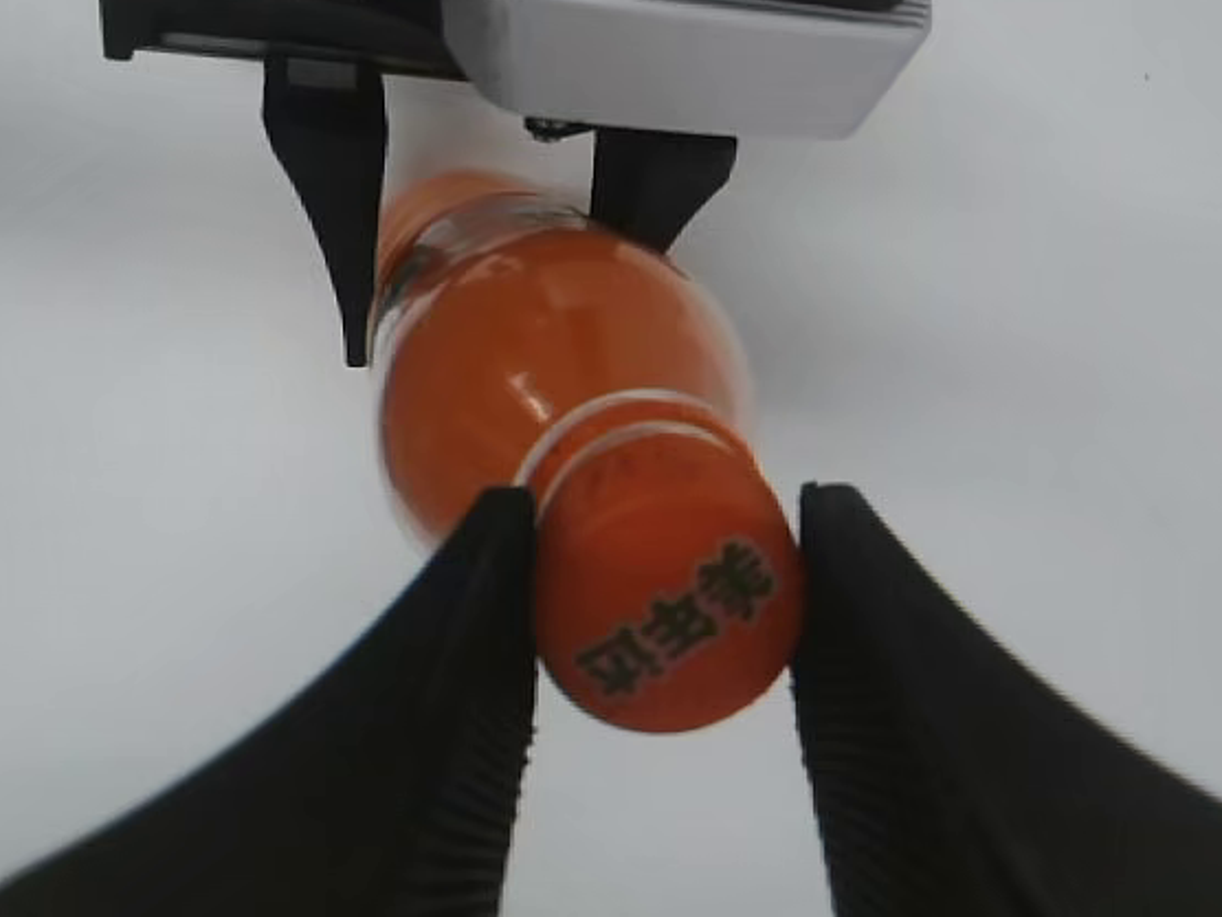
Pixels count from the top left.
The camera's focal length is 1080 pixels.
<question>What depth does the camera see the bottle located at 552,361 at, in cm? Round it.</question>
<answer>15 cm</answer>
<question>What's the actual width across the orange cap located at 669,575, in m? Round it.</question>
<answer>0.03 m</answer>
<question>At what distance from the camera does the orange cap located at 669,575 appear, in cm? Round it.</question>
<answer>11 cm</answer>
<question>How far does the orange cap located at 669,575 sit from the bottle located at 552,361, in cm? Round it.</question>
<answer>5 cm</answer>
